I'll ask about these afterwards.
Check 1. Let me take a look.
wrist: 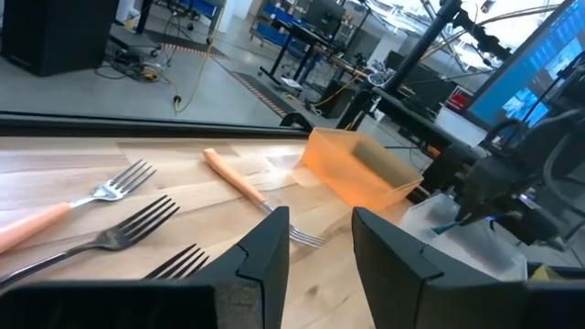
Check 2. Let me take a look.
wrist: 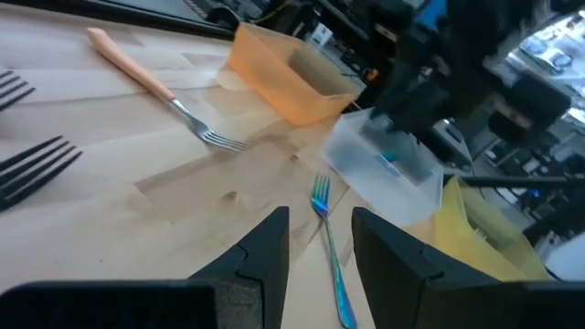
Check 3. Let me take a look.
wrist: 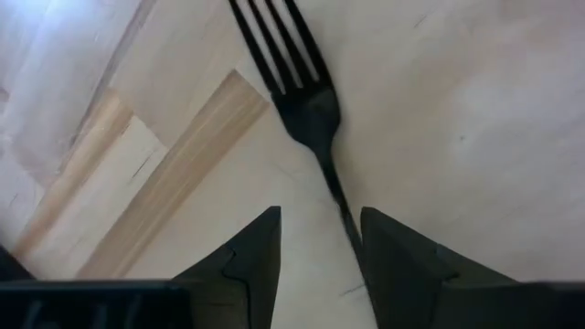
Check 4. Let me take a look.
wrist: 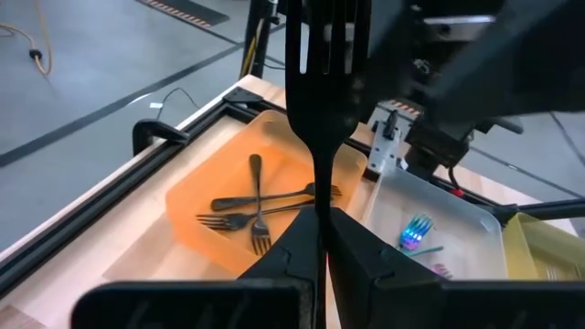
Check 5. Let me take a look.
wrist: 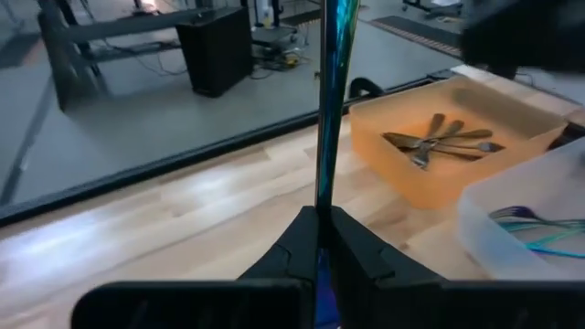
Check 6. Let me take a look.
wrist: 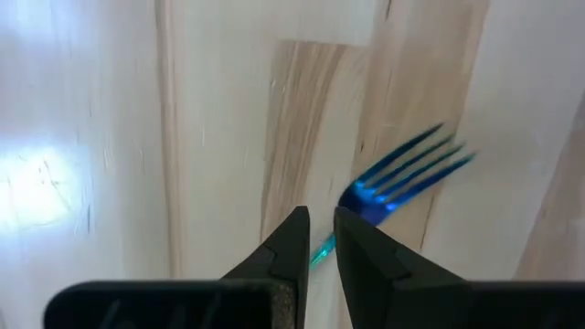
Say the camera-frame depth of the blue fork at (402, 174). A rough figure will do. 141 mm.
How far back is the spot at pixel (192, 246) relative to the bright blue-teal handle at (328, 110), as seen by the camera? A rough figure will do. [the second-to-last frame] 268 mm.
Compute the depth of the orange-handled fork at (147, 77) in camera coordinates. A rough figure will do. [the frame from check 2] 309 mm.
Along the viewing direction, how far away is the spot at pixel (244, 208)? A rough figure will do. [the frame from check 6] 161 mm.
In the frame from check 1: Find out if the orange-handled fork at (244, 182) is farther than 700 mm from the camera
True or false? False.
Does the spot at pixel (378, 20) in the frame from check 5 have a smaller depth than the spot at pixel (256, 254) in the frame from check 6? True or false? False.
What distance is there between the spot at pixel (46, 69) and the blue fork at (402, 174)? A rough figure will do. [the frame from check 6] 193 mm.
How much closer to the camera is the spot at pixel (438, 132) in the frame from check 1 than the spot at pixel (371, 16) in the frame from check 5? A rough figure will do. 3191 mm.
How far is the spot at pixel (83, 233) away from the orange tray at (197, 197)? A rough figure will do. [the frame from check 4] 127 mm.
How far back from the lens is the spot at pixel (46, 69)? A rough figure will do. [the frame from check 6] 157 mm.
